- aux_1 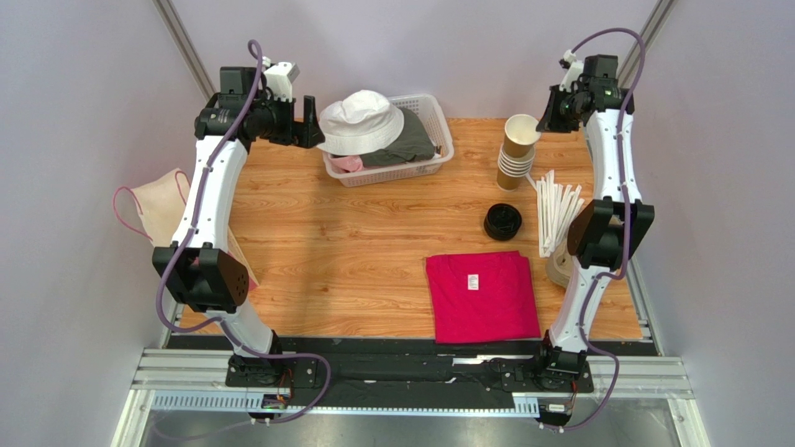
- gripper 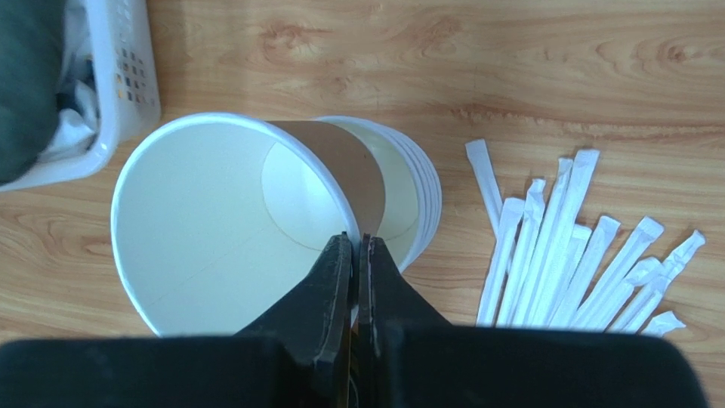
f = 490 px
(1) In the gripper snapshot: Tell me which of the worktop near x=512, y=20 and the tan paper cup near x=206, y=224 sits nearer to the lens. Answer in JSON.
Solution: {"value": "tan paper cup"}
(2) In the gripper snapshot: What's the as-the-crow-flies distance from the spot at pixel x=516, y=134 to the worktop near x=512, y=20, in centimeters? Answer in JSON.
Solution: {"value_cm": 7.9}
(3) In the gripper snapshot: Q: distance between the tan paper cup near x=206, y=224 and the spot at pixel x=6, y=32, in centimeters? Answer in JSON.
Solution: {"value_cm": 24.4}
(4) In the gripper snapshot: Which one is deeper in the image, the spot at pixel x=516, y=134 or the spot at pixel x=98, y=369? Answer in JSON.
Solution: {"value": "spot at pixel x=516, y=134"}
